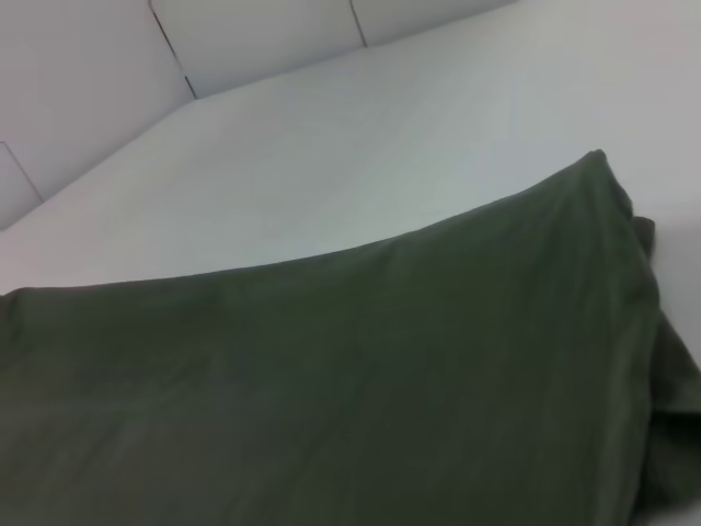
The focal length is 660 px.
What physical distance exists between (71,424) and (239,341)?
11.1 centimetres

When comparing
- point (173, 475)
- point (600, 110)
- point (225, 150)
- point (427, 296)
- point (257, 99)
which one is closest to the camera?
point (173, 475)

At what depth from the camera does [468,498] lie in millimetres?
245

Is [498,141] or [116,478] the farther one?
[498,141]

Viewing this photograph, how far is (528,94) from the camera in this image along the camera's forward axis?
1.957 ft

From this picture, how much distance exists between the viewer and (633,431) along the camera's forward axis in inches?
9.46

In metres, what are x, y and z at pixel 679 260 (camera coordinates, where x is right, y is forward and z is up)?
(0.153, 0.318, 0.003)

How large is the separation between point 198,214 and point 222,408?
34.4 centimetres

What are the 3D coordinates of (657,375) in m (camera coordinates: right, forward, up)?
(0.117, 0.261, -0.043)

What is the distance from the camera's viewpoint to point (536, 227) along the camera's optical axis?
15.09 inches

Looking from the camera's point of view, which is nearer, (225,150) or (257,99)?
(225,150)

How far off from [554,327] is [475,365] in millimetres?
40

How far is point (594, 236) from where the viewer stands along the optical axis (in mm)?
351

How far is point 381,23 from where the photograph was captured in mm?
1004

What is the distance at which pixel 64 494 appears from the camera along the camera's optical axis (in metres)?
0.35

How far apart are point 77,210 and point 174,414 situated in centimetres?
58.7

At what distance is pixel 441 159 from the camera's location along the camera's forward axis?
1.785 feet

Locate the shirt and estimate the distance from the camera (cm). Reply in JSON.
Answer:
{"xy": [362, 384], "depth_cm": 32.7}
